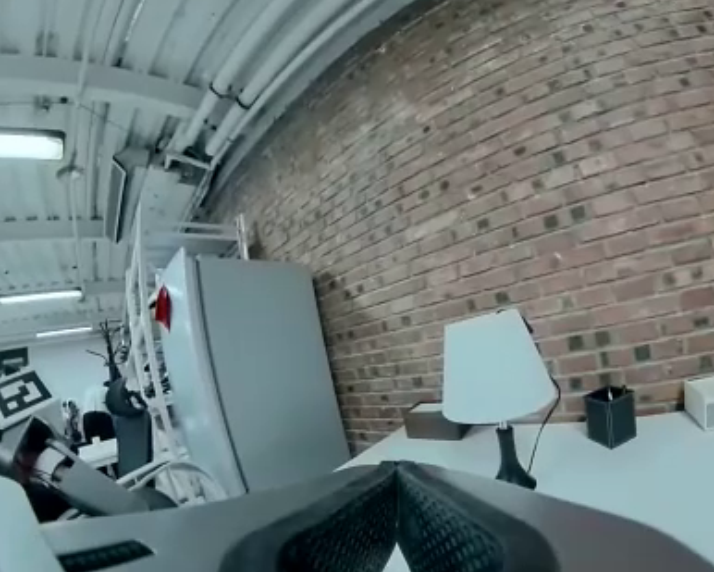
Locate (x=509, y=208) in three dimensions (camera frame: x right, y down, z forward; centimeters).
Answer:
(45.2, -24.7, 76.4)

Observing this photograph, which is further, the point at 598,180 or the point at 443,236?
the point at 443,236

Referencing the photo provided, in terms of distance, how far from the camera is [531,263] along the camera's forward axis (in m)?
0.718

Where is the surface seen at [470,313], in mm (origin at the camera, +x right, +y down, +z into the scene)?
(364, 84, 842)

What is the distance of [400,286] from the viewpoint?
1.032m

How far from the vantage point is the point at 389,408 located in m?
1.061

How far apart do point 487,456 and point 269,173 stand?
5.955ft

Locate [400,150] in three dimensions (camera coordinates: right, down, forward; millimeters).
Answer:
(158, -528, 1041)

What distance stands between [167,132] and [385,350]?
7.689 feet

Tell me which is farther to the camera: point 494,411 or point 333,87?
point 333,87

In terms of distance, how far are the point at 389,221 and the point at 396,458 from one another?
0.837 metres

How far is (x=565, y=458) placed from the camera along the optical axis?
0.449m

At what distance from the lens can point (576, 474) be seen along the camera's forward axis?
38.0 centimetres

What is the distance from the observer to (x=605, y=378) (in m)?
0.555

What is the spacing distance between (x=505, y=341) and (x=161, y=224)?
1727 millimetres

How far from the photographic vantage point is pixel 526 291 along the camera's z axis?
0.726m

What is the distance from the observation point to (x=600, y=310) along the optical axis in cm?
58.2

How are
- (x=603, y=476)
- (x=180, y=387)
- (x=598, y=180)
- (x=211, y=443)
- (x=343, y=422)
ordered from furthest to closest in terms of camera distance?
1. (x=343, y=422)
2. (x=180, y=387)
3. (x=211, y=443)
4. (x=598, y=180)
5. (x=603, y=476)

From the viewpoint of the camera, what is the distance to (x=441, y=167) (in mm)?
922

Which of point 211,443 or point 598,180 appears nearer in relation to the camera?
point 598,180

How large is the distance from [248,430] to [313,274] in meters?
0.765

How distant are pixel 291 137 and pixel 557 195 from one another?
141.3 centimetres

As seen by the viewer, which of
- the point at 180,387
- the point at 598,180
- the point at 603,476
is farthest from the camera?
the point at 180,387
